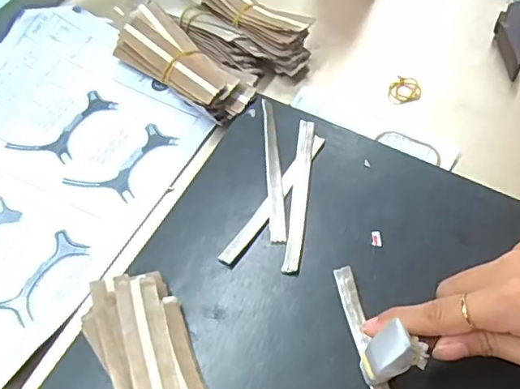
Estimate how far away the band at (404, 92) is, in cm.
45.7
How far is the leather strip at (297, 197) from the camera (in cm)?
38.2
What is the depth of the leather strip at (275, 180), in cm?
39.2
